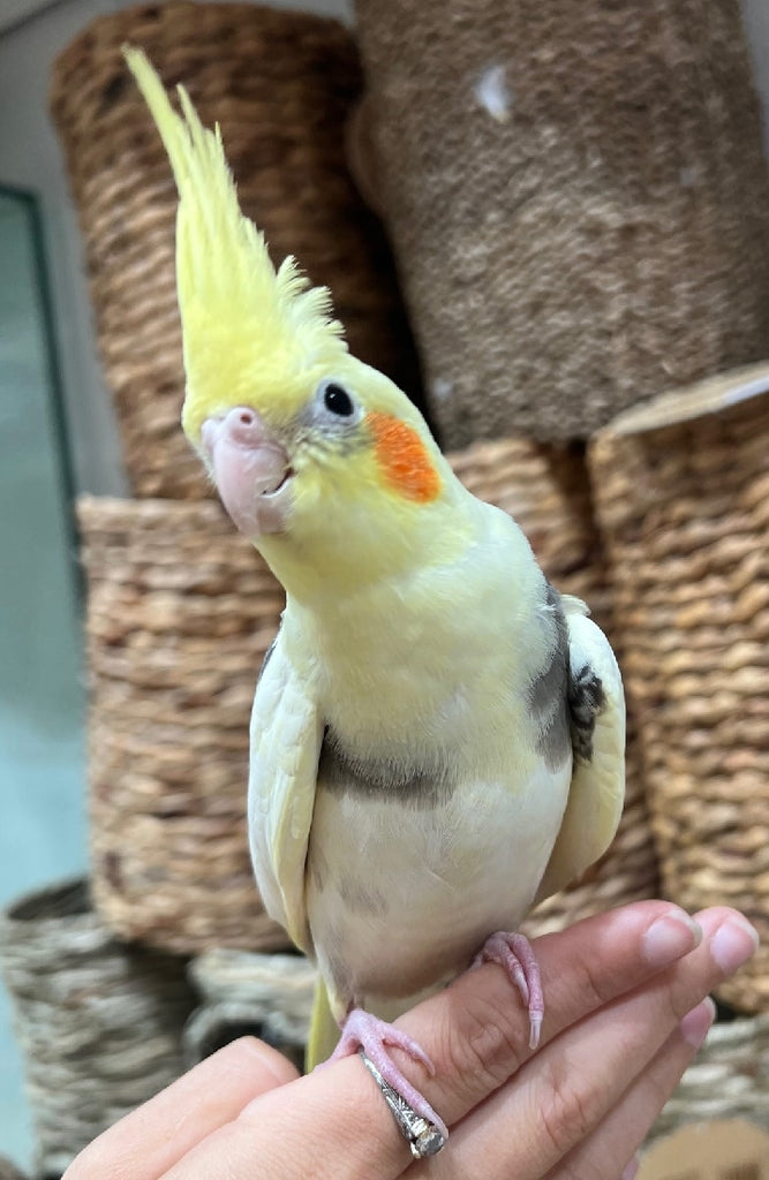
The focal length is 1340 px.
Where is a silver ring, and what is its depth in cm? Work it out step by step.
Position in the image: (407, 1118)
Edge pixels: (357, 1050), (435, 1154)
Size in pixels = √((435 − 357)² + (1154 − 1050)²) = 130 px
Physical size ≈ 2.2 cm
Distance from the camera = focal length × physical size / size in pixels = 1340 × 2.2 / 130 = 22.7 cm
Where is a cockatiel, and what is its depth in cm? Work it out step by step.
Position in the image: (383, 644)
Edge pixels: (143, 58), (532, 1041)
Size in pixels = √((532 − 143)² + (1041 − 58)²) = 1057 px
Physical size ≈ 17.1 cm
Distance from the camera = focal length × physical size / size in pixels = 1340 × 17.1 / 1057 = 21.7 cm
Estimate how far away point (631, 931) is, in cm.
23.9
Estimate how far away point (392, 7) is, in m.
0.333
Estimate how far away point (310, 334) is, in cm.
20.1
